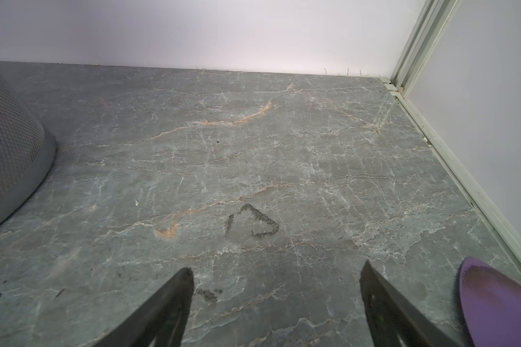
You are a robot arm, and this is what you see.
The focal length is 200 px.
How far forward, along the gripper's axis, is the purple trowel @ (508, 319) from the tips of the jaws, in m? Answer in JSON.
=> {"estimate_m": 0.012}
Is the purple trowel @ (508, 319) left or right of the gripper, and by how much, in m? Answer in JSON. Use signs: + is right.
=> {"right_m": 0.160}
